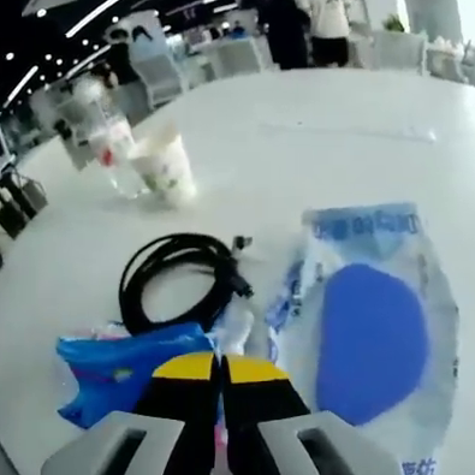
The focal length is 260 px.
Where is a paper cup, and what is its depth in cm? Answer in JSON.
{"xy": [161, 162], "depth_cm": 25.6}
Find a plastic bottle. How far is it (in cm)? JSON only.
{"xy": [111, 137], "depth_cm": 28.5}
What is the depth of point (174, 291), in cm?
21.4
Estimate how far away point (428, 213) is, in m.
0.184
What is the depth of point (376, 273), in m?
0.152
